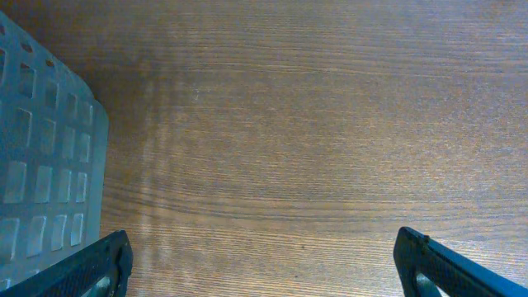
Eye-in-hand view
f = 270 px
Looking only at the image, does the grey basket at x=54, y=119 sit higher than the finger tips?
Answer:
yes
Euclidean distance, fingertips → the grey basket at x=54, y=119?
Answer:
0.218m
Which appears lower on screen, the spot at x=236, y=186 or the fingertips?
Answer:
the fingertips
